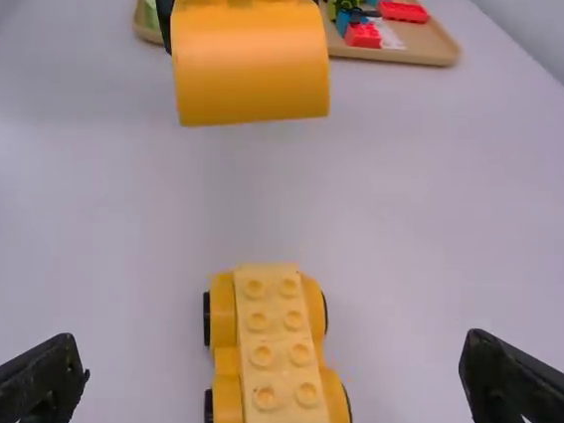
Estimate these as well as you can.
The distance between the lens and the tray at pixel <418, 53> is 446 millimetres.
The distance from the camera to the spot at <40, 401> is 78 millimetres.
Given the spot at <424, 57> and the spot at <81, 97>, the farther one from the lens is the spot at <424, 57>.
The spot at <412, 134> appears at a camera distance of 357 millimetres.
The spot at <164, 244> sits 237 millimetres from the camera.
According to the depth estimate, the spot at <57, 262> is 217 millimetres from the camera.
